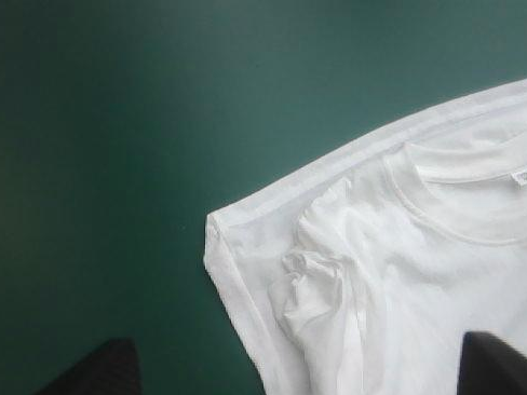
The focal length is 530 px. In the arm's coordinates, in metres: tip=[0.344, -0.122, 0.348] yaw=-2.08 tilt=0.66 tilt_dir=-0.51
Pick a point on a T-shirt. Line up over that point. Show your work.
T-shirt: pixel (487, 213)
Spot straight below the gripper: (300, 388)
Error right in the image: about 0.146 m
Error up in the image: about 0.125 m
Image right, in the arm's axes = (cos(yaw), sin(yaw)) = (cos(-2.08), sin(-2.08)) = (-0.487, -0.873)
Image up, in the arm's axes = (-sin(yaw), cos(yaw)) = (0.873, -0.487)
Move = error right * image right + error up * image up = 0.146 * (-0.487, -0.873) + 0.125 * (0.873, -0.487) = (0.038, -0.188) m
Goal = tip + move = (0.344, -0.122) + (0.038, -0.188) = (0.382, -0.310) m
Length of the move = sqrt(0.038^2 + (-0.188)^2) = 0.192 m
Already lined up (within 0.02 m)? 0.192 >= 0.02, so no
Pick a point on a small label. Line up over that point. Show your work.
Small label: pixel (523, 177)
Spot straight below the gripper: (300, 388)
Error right in the image: about 0.177 m
Error up in the image: about 0.154 m
Image right, in the arm's axes = (cos(yaw), sin(yaw)) = (cos(-2.08), sin(-2.08)) = (-0.487, -0.873)
Image up, in the arm's axes = (-sin(yaw), cos(yaw)) = (0.873, -0.487)
Move = error right * image right + error up * image up = 0.177 * (-0.487, -0.873) + 0.154 * (0.873, -0.487) = (0.048, -0.230) m
Goal = tip + move = (0.344, -0.122) + (0.048, -0.230) = (0.392, -0.352) m
Length of the move = sqrt(0.048^2 + (-0.230)^2) = 0.235 m
Already lined up (within 0.02 m)? 0.235 >= 0.02, so no
